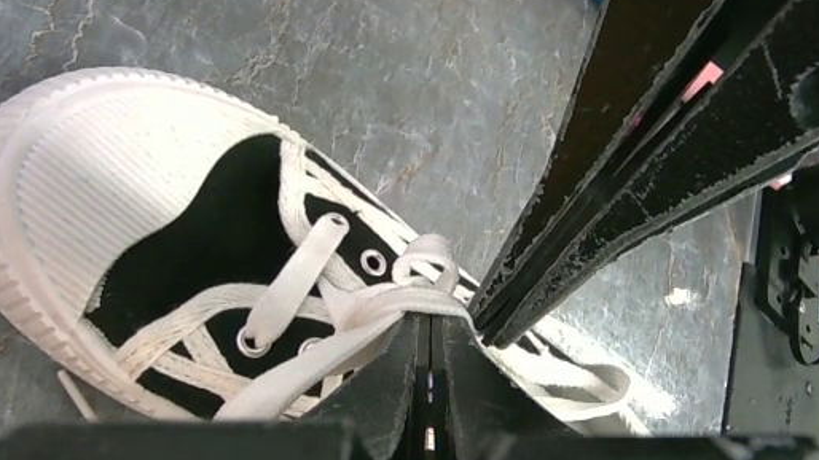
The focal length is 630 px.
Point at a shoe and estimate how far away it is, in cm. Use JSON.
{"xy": [180, 250], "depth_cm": 16.2}
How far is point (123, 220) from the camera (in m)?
0.155
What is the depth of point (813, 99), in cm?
7.8
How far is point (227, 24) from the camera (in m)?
0.229
